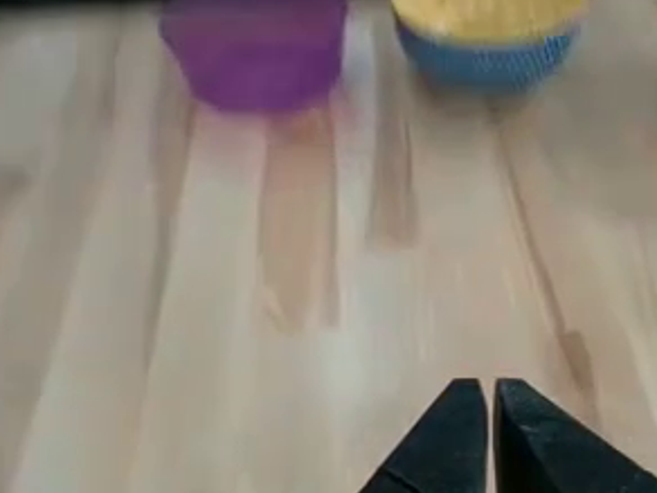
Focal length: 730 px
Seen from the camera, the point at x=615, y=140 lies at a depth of 16.6 inches.
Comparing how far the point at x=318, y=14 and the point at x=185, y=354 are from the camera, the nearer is the point at x=185, y=354.
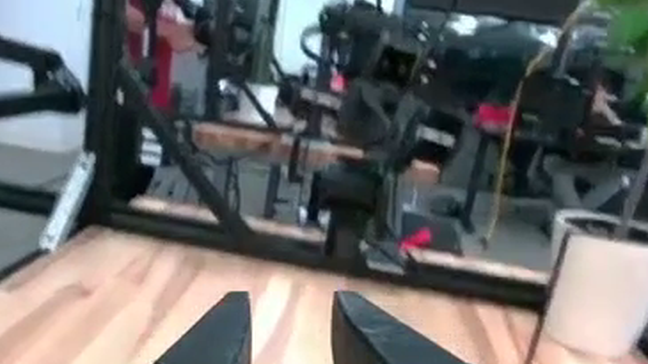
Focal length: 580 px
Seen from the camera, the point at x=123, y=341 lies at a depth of 20.4 inches.
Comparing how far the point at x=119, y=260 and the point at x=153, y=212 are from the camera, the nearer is the point at x=119, y=260.
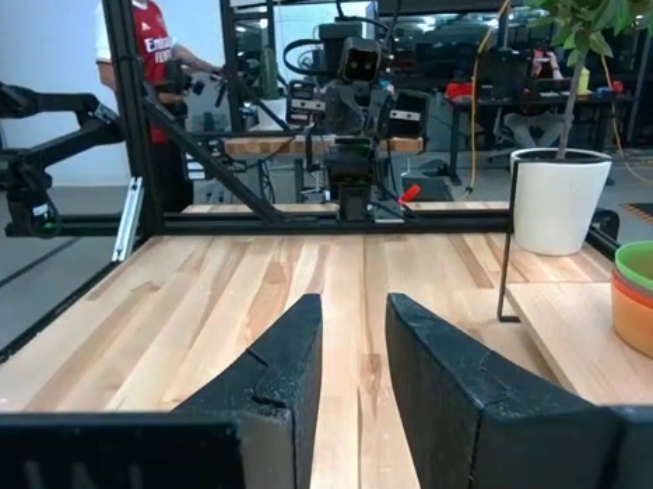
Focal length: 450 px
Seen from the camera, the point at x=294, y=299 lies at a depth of 22.6 inches.
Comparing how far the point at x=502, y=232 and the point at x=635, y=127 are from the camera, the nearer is the point at x=502, y=232.
